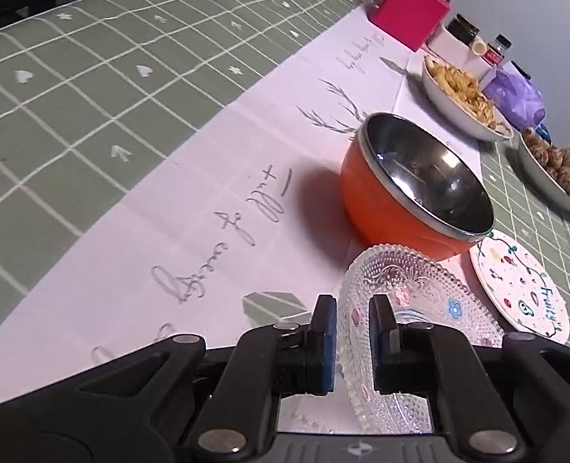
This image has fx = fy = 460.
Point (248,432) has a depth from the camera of 7 cm.
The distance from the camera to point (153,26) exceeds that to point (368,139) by 7 cm.
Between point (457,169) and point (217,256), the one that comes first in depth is point (217,256).
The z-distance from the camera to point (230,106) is 38 cm.
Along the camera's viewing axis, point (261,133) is 37 cm out.
